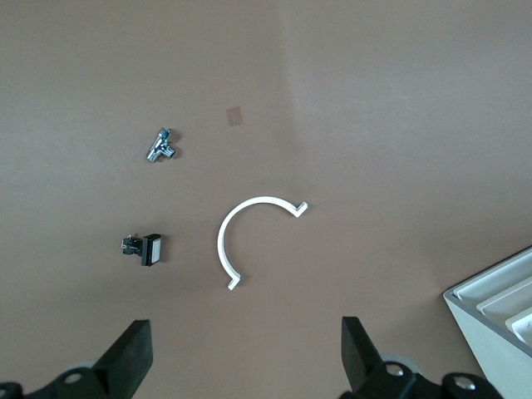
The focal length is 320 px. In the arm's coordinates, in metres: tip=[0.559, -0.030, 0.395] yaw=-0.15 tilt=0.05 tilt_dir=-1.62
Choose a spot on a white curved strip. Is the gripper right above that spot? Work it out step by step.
White curved strip: pixel (259, 199)
Going straight down, the gripper lands at: (261, 207)
Error right in the image ≈ -0.003 m
Error up in the image ≈ 0.015 m
Image right, in the arm's axes = (cos(yaw), sin(yaw)) = (cos(-0.15), sin(-0.15)) = (0.989, -0.149)
Image up, in the arm's axes = (-sin(yaw), cos(yaw)) = (0.149, 0.989)
Move = error right × image right + error up × image up = -0.003 × (0.989, -0.149) + 0.015 × (0.149, 0.989) = (-0.001, 0.015) m
Goal = tip + move = (0.559, -0.030) + (-0.001, 0.015) = (0.558, -0.015) m
Length of the move = √((-0.001)² + 0.015²) = 0.015 m
Lined up (within 0.02 m)? 0.015 < 0.02, so yes
